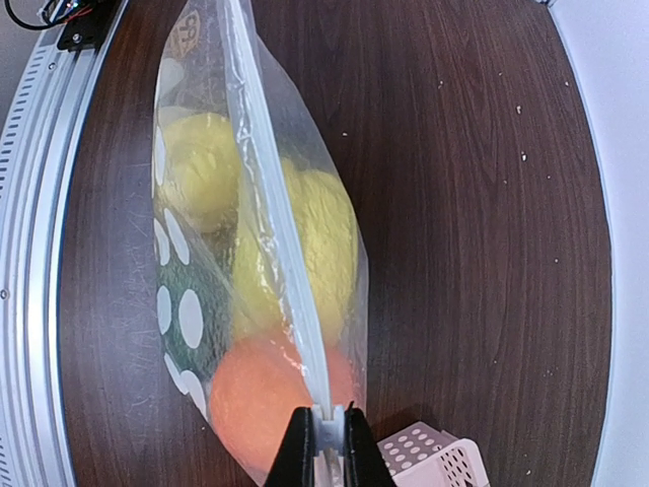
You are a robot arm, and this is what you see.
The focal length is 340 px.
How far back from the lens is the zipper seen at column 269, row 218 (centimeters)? 8.2 cm, roughly.
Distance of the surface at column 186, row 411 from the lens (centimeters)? The depth is 27.5 cm.
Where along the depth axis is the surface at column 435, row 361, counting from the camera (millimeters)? I'd estimate 325 mm.
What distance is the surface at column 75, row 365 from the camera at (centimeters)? Estimated at 26.0 cm.
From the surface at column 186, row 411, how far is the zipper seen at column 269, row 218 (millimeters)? Roughly 280 mm.
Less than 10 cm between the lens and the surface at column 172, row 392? no
